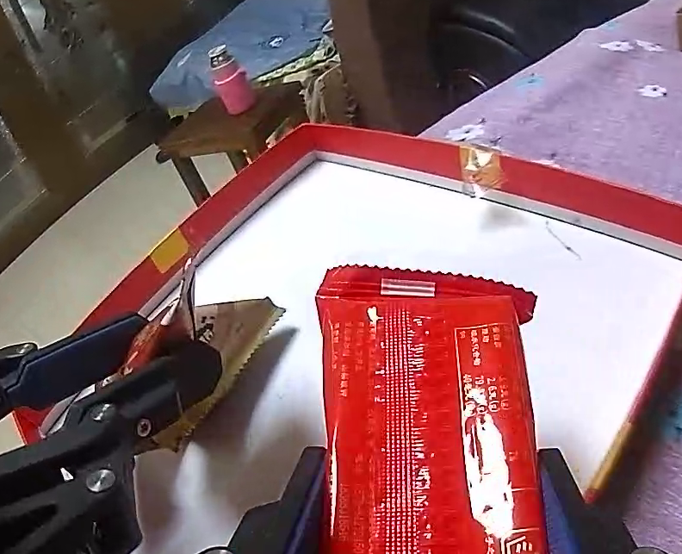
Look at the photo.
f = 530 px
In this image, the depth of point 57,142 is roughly 101.7 in.
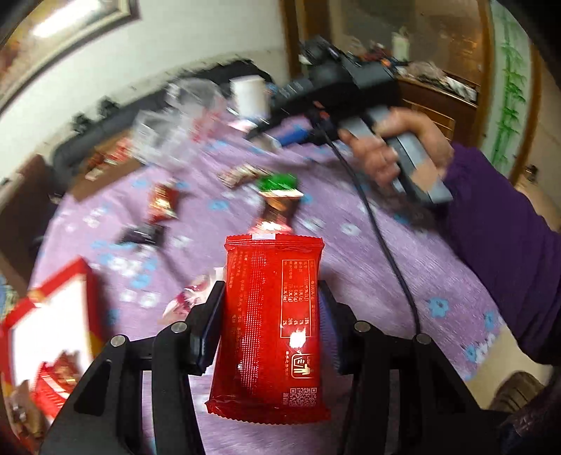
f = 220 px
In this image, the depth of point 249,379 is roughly 3.1 in.
